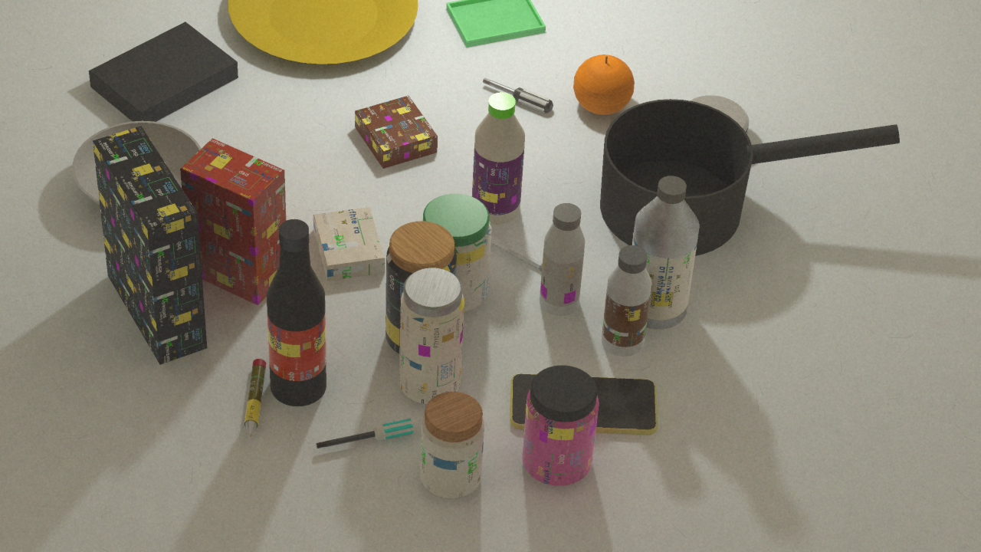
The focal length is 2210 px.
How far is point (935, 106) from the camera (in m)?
2.738
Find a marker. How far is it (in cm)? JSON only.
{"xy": [254, 395], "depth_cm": 233.2}
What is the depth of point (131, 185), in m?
2.279
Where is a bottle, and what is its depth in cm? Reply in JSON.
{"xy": [296, 322], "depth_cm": 225.2}
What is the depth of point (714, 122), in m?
2.579
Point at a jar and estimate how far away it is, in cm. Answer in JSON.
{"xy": [431, 334], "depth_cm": 227.0}
